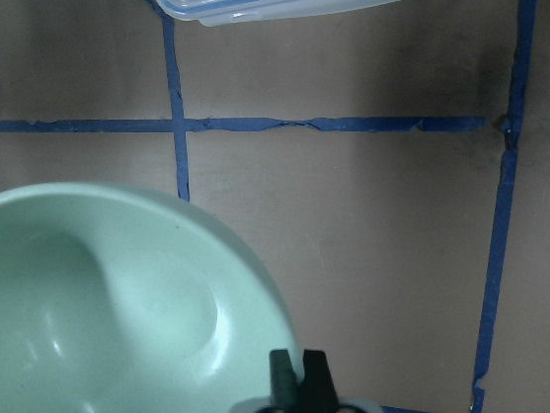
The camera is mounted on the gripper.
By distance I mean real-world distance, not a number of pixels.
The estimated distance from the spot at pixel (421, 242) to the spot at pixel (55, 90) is 31 centimeters.
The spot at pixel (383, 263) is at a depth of 35 centimeters.
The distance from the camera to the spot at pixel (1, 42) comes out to 37 centimeters.
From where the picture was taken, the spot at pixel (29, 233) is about 17 centimeters away.
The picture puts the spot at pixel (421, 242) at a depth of 34 centimeters.
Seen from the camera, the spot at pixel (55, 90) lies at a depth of 37 centimeters.
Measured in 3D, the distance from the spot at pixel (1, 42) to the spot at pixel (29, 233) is 28 centimeters.
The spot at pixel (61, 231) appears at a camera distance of 17 centimeters.
